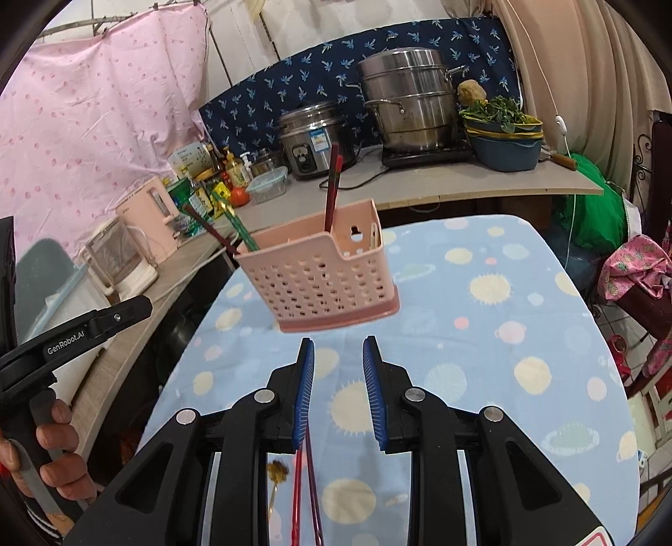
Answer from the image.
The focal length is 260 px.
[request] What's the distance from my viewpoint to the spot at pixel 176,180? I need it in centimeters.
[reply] About 95.8 centimeters from the camera.
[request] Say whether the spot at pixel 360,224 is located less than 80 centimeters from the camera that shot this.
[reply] Yes.
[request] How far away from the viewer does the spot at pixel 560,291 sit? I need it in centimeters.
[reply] Maybe 26.9 centimeters.
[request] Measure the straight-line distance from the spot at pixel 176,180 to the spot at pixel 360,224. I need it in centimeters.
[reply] About 106.3 centimeters.
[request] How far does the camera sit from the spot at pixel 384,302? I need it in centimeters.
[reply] Roughly 34.3 centimeters from the viewpoint.
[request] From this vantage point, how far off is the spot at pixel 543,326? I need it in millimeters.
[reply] It's roughly 245 millimeters from the lens.
